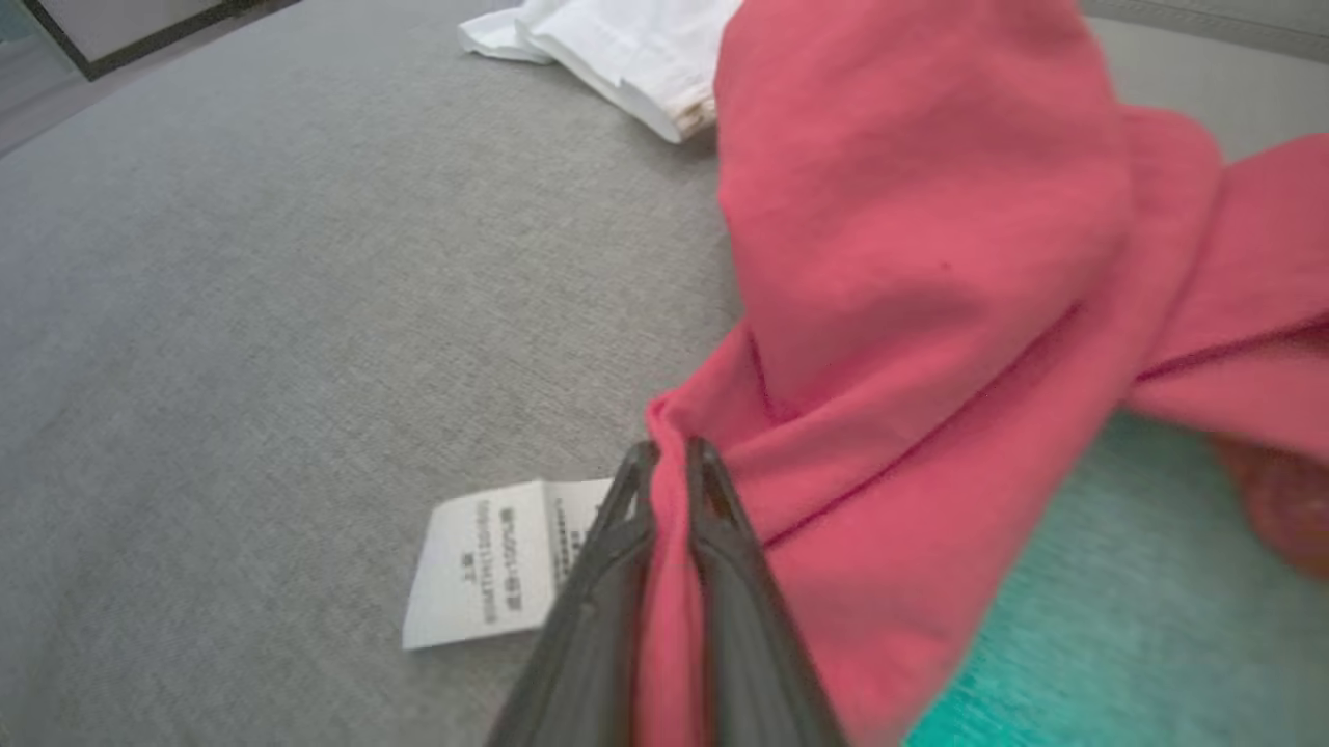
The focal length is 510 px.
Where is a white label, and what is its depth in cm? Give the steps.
Position in the image: (505, 535)
Edge pixels: (494, 490), (517, 630)
Span in pixels = sqrt((517 - 494)^2 + (630 - 490)^2) = 142 px
Real span: about 2.6 cm
Depth = focal length * real span / span in pixels = 510 * 2.6 / 142 = 9.3 cm
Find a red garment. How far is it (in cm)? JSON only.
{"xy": [1018, 266], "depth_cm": 8.1}
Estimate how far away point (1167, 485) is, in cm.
8.8
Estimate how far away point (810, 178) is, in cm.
9.0
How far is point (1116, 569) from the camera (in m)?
0.083
